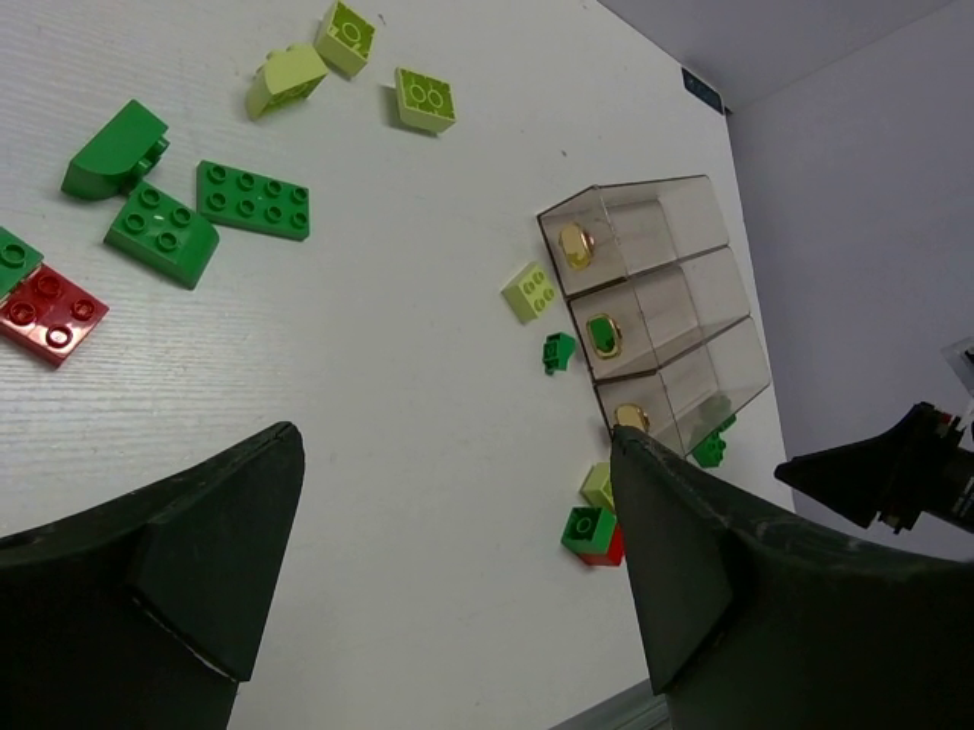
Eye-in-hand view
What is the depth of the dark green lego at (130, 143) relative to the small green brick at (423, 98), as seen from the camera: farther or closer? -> closer
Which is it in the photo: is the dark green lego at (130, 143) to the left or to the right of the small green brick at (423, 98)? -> left
